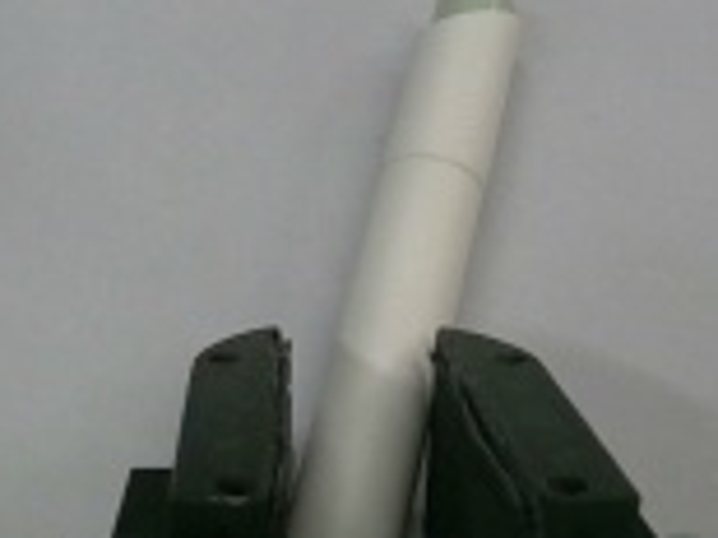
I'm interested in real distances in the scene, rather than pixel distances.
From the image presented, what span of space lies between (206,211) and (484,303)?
0.037m

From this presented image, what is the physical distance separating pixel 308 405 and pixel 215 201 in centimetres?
3.6

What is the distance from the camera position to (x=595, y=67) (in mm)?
136

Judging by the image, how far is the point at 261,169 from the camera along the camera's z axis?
0.131 metres

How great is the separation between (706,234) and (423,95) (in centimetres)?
3.7

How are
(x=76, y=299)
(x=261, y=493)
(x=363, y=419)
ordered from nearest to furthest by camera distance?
(x=261, y=493), (x=363, y=419), (x=76, y=299)

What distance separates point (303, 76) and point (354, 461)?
6.4 cm

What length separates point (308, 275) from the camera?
0.404ft

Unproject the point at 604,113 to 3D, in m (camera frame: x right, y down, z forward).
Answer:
(0.031, -0.019, 0.132)

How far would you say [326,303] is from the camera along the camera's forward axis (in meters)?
0.121

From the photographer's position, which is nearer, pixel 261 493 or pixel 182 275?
pixel 261 493

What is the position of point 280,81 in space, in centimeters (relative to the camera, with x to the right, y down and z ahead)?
(-1.1, -2.5, 13.7)

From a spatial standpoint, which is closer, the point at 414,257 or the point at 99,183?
the point at 414,257

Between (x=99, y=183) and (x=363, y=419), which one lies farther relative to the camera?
(x=99, y=183)

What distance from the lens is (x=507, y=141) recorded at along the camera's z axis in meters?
0.131

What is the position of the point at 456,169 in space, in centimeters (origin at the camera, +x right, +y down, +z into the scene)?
(1.0, -1.1, 11.4)

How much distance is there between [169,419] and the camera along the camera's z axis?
115mm

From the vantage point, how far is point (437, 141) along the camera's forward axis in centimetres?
11.4

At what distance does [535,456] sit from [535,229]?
0.181 feet

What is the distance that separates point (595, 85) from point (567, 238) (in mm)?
23

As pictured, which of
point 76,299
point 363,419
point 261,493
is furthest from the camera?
point 76,299

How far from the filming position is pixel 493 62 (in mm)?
125

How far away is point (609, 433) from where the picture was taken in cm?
11.2
